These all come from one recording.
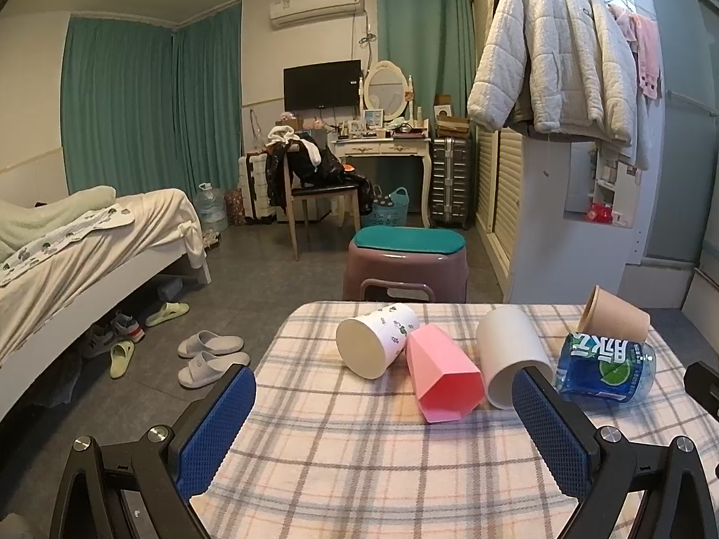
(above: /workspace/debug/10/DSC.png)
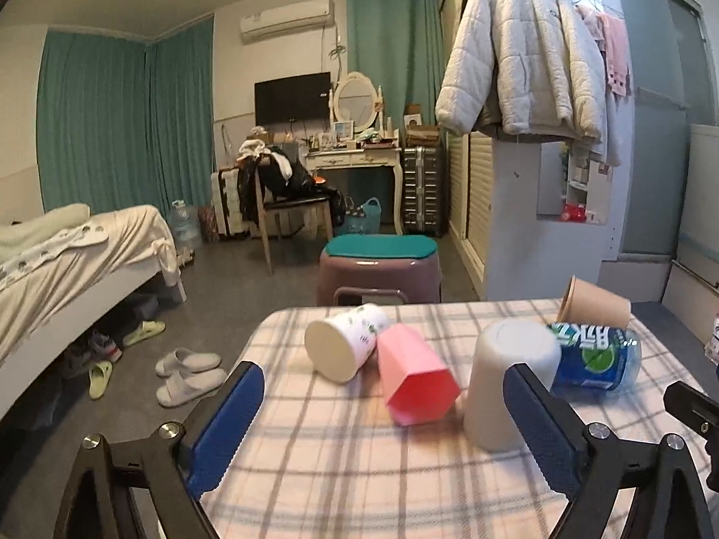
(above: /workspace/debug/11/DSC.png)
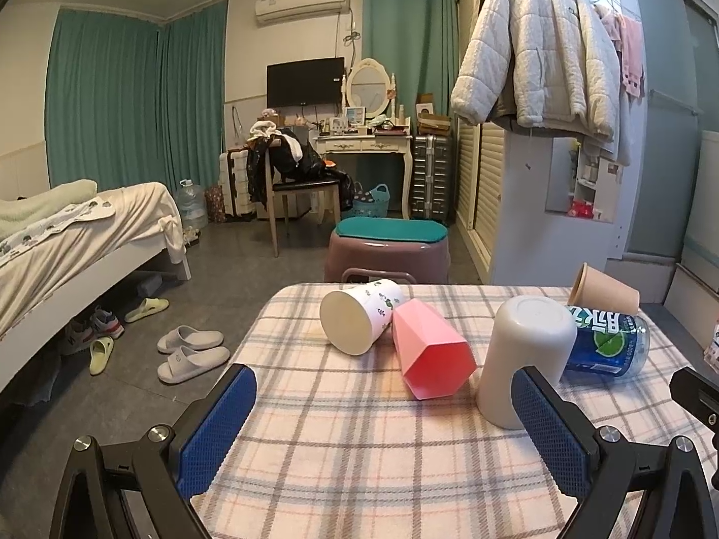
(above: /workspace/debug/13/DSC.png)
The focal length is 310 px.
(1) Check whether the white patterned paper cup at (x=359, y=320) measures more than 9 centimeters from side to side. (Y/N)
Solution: N
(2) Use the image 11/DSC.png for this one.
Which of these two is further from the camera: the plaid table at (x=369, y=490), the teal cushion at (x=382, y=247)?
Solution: the teal cushion
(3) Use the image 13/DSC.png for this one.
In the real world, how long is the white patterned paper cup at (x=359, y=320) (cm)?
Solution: 9 centimeters
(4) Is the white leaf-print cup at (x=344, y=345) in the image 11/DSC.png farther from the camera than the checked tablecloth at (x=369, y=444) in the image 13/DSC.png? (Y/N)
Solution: Y
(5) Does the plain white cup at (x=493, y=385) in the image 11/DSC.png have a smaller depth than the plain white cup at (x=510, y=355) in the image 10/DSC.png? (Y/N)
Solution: Y
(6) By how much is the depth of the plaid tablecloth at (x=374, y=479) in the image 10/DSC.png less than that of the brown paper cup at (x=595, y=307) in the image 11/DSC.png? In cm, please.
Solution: 8 centimeters
